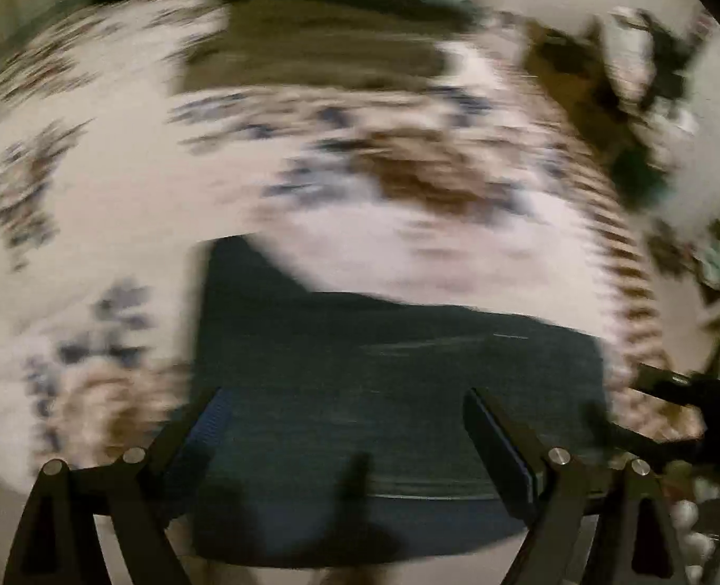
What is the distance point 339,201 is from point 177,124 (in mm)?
224

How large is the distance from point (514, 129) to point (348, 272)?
36.8cm

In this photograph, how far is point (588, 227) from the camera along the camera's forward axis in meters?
0.353

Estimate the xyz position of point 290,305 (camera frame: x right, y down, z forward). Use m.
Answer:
(-0.052, 0.010, 0.241)

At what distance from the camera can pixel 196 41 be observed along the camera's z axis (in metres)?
0.409

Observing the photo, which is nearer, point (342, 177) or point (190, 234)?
point (190, 234)

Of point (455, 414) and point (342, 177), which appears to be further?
point (342, 177)

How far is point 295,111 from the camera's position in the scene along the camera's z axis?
331mm

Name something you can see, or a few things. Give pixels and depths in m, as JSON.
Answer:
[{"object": "patterned bedspread", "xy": [131, 214], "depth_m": 0.243}, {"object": "dark pants", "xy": [384, 404], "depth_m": 0.235}]

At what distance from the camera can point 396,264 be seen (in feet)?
0.892

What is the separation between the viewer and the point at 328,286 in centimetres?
25.5

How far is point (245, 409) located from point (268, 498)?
0.069 metres

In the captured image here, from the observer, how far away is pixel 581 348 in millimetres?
281

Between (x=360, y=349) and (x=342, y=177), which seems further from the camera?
(x=342, y=177)

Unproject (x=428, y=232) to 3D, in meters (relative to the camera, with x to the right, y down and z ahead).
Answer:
(0.064, -0.056, 0.291)

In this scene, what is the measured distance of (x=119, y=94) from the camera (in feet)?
1.024

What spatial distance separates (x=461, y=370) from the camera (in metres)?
0.254

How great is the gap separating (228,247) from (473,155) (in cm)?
29.9
